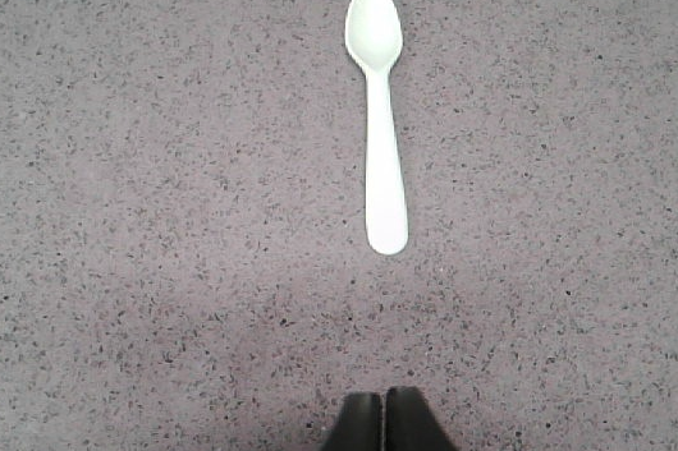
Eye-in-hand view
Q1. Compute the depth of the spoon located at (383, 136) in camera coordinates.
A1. 0.34 m

